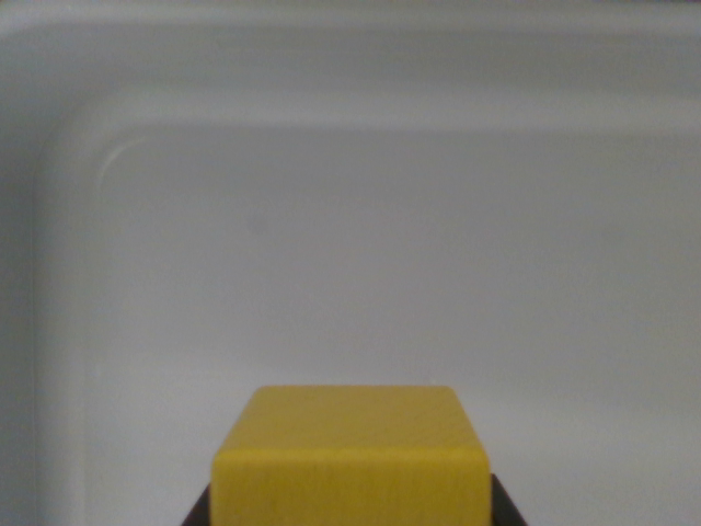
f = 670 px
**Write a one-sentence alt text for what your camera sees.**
A yellow block shape at the bottom edge of the view, above a plain pale grey tray with rounded corners.

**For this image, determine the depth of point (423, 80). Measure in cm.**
45.0

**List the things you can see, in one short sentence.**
I can see a pale grey tray or bin, a yellow block-shaped object, and dark parts on either side of it.

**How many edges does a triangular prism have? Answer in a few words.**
Nine edges.

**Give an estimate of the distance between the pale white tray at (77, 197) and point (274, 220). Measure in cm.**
13.6

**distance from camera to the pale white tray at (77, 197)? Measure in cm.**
46.5

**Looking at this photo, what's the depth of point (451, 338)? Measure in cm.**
47.0

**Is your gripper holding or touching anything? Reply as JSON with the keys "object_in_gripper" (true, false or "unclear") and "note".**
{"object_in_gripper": "unclear", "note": "A yellow block shape is at the bottom edge with dark parts on either side, but it may be part of the gripper itself."}

